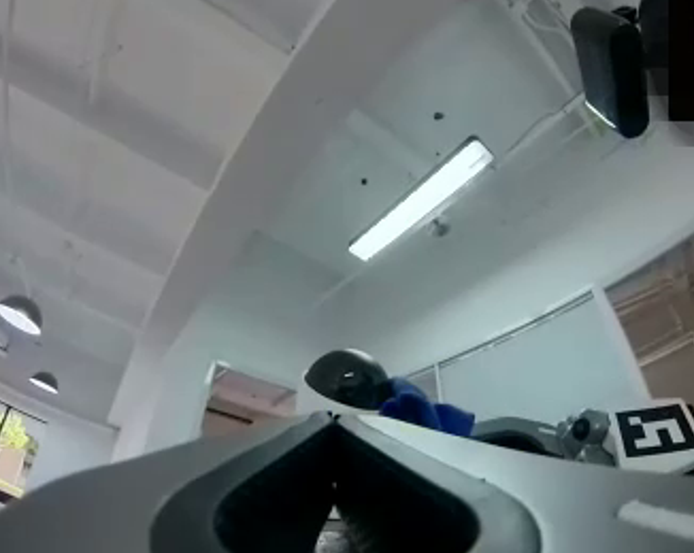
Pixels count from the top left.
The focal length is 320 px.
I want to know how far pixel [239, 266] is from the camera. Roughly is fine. Its depth is about 11 feet.
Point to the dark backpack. I don't see any dark backpack in this image.
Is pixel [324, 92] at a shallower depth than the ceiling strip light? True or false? true
